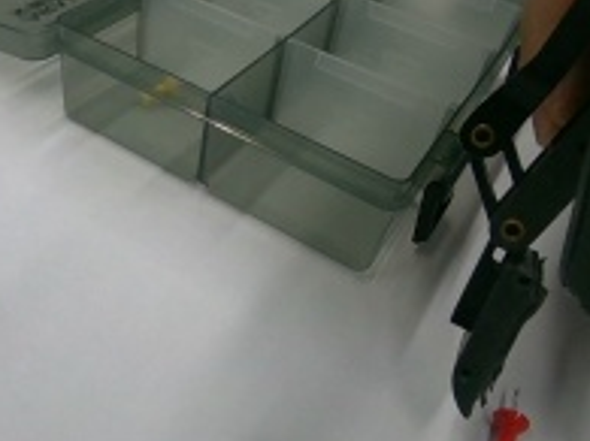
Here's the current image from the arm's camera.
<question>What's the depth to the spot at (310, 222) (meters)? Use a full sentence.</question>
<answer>The distance between the lens and the spot at (310, 222) is 0.212m.</answer>
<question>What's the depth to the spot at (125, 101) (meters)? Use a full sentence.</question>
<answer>The distance between the lens and the spot at (125, 101) is 0.221m.</answer>
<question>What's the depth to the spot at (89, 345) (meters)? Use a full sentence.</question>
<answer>The distance between the lens and the spot at (89, 345) is 0.176m.</answer>
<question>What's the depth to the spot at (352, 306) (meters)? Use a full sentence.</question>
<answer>The distance between the lens and the spot at (352, 306) is 0.206m.</answer>
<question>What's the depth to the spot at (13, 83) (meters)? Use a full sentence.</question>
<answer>The distance between the lens and the spot at (13, 83) is 0.250m.</answer>
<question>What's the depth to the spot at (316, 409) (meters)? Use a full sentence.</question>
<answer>The distance between the lens and the spot at (316, 409) is 0.178m.</answer>
